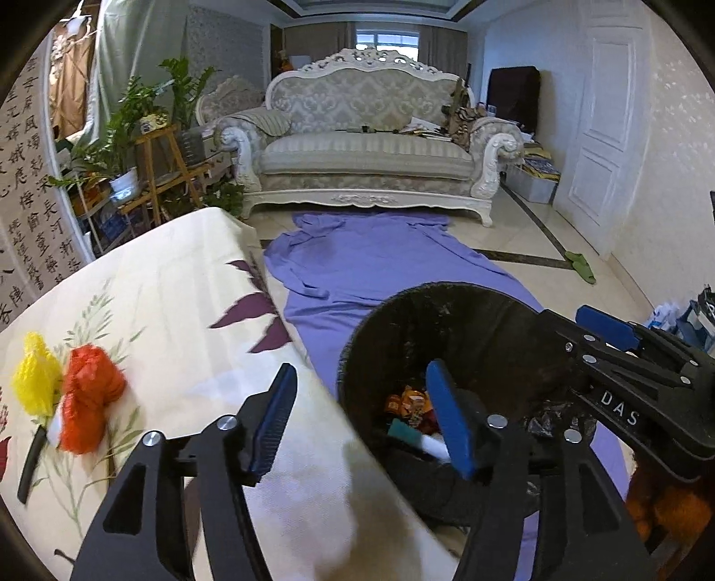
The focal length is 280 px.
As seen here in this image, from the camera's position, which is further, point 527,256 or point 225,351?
point 527,256

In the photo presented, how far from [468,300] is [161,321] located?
13.23 inches

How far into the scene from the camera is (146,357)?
6.26 inches

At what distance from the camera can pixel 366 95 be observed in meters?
1.64

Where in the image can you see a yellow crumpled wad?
(34, 380)

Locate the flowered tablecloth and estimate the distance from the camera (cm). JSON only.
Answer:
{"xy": [179, 322], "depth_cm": 18.5}

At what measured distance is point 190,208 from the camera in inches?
47.73

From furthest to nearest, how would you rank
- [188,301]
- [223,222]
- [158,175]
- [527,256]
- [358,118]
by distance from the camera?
[358,118]
[527,256]
[158,175]
[223,222]
[188,301]

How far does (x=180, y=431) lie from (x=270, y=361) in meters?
0.08

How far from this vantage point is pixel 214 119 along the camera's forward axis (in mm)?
2204

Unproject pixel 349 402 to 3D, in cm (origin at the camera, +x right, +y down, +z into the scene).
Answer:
(-1.0, 9.0, 23.1)

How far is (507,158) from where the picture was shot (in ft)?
4.40

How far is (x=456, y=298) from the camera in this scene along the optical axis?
0.33m

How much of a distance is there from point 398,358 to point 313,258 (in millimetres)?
1031

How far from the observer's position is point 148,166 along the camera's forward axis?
33.61 inches

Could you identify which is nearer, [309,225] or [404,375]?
[404,375]

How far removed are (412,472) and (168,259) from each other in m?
0.33

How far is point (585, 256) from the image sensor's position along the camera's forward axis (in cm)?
147.9

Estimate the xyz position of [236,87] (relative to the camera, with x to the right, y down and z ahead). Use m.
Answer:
(-1.664, -2.832, 2.532)
